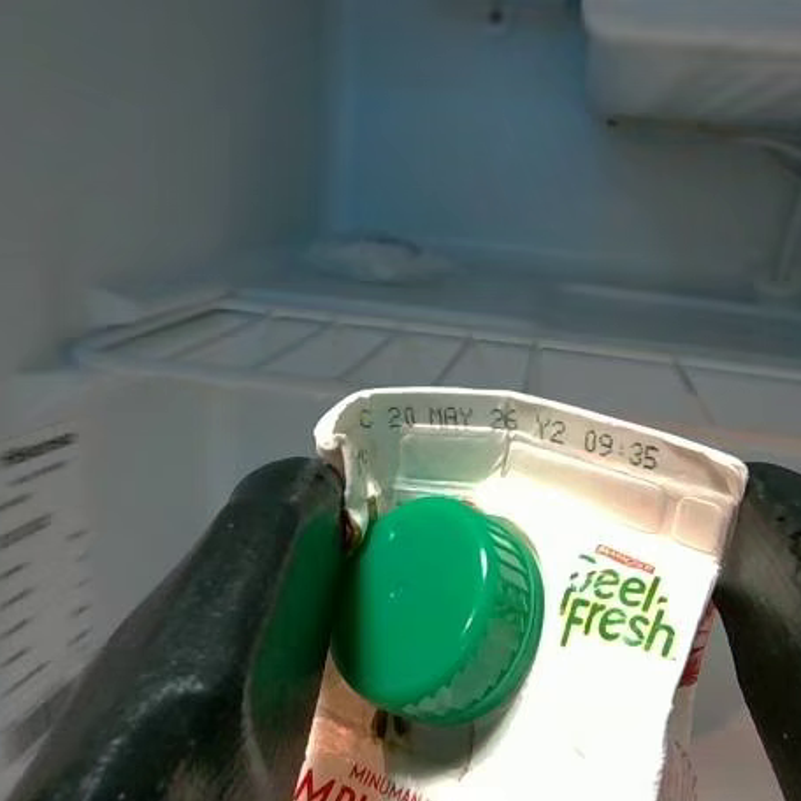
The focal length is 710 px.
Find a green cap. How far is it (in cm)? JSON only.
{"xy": [434, 640], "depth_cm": 8.1}
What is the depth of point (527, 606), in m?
0.086
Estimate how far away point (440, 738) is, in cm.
8.7
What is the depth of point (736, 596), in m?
0.087
